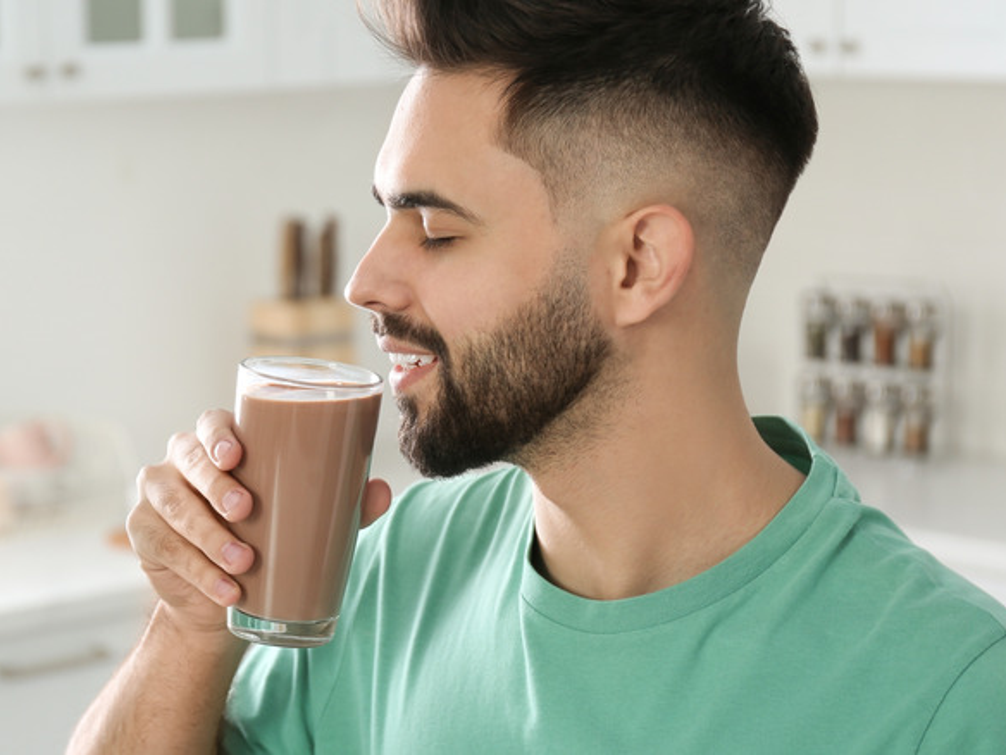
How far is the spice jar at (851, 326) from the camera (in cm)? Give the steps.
Edge pixels: (858, 298), (847, 362)
Actual size: about 11.7 cm
Apparent size = sqrt((858 - 847)^2 + (362 - 298)^2) = 65 px
Focal length: about 1820 px
Distance = focal length * actual size / apparent size = 1820 * 11.7 / 65 = 327.6 cm
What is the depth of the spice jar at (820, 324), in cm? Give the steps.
Edge pixels: (820, 289), (820, 359)
Actual size: about 12.7 cm
Apparent size = 359 - 289 = 70 px
Distance = focal length * actual size / apparent size = 1820 * 12.7 / 70 = 330.2 cm
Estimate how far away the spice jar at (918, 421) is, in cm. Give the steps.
Edge pixels: (922, 385), (913, 457)
Actual size: about 13.0 cm
Apparent size = sqrt((922 - 913)^2 + (457 - 385)^2) = 73 px
Distance = focal length * actual size / apparent size = 1820 * 13.0 / 73 = 324.1 cm
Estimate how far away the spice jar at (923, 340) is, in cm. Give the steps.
Edge pixels: (924, 302), (920, 371)
Actual size: about 12.3 cm
Apparent size = sqrt((924 - 920)^2 + (371 - 302)^2) = 69 px
Distance = focal length * actual size / apparent size = 1820 * 12.3 / 69 = 324.4 cm
